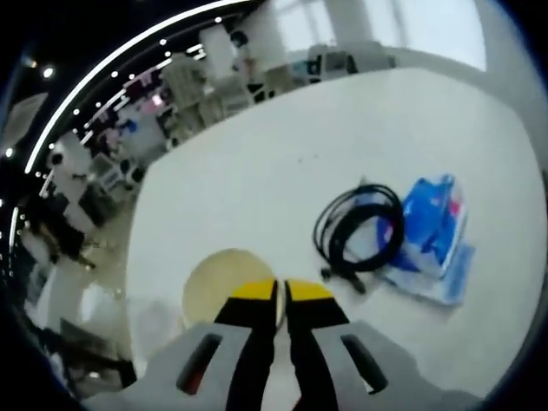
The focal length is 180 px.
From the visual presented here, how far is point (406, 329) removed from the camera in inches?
5.10

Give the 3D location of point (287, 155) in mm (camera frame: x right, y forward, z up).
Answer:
(31, 413, 114)

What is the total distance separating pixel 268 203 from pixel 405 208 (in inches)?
8.72

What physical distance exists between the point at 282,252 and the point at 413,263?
174mm

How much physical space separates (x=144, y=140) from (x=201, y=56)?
149.28 inches

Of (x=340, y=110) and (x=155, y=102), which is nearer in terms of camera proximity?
(x=340, y=110)

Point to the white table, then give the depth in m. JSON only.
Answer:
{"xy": [257, 172], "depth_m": 0.402}

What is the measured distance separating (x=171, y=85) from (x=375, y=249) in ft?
8.29

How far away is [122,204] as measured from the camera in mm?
2395

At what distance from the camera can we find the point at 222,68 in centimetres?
378.8

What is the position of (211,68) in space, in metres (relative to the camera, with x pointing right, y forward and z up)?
(-1.694, 3.705, 3.605)

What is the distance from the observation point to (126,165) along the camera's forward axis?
188.1 centimetres

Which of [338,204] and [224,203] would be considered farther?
[224,203]

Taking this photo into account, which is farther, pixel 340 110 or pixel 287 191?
pixel 340 110

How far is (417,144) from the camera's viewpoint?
0.32 meters

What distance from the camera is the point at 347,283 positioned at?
19.5 cm

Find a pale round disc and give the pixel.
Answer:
(219, 280)

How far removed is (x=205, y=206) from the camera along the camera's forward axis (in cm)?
37.7

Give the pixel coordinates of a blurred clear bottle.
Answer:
[138,319]

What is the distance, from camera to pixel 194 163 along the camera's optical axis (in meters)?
0.55

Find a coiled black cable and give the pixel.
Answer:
(356, 227)
